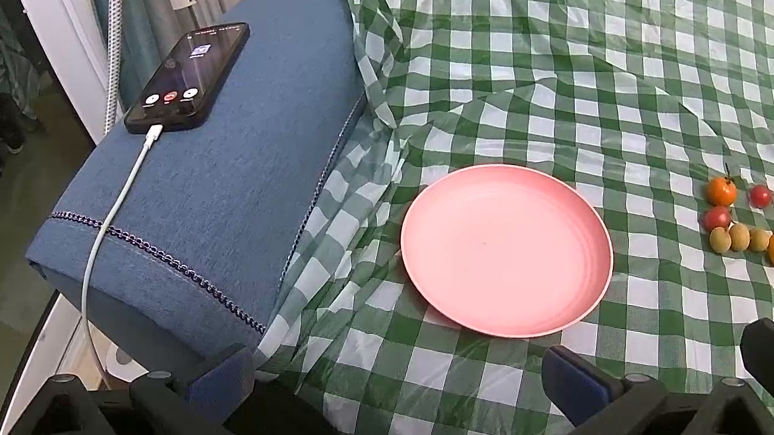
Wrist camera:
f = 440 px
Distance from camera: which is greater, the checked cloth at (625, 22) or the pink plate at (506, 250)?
The checked cloth.
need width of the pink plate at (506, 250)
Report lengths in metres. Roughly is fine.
0.20 metres.
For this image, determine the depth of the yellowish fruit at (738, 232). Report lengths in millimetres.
383 millimetres.
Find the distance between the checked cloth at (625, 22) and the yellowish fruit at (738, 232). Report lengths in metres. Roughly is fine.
0.36 metres.
